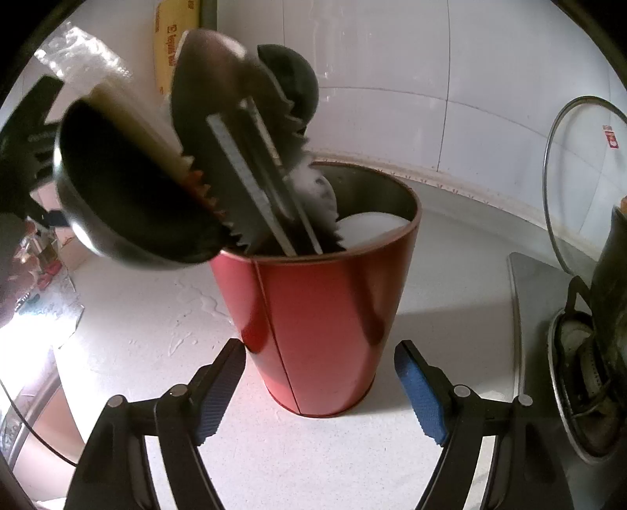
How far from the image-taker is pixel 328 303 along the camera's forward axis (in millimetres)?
71

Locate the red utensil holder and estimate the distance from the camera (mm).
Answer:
(325, 318), 76 mm

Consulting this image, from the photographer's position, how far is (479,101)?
0.29m

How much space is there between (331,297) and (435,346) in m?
0.18

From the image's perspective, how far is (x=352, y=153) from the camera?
53.7 centimetres

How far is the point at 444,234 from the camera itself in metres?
0.34

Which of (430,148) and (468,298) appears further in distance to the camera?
(430,148)

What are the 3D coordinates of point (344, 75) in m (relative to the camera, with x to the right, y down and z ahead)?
(0.062, -0.447, 0.407)

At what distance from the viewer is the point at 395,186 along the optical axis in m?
0.10

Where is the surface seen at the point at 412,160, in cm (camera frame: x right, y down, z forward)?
(21.1, -25.1, 46.5)

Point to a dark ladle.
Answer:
(129, 196)

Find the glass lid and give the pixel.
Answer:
(576, 177)

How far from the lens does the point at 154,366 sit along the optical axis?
18.1 centimetres

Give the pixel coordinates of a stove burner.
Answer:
(580, 373)

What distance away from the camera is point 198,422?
5.9 cm

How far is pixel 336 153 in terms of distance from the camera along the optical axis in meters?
0.56

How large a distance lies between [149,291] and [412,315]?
0.31 m

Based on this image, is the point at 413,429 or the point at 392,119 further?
the point at 392,119

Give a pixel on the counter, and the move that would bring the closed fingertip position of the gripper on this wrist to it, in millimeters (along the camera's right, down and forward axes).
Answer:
(133,314), offset (-221, 12, 98)

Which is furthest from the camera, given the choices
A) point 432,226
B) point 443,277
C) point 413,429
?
point 432,226

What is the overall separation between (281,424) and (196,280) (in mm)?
196

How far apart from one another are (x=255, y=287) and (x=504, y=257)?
1.256ft
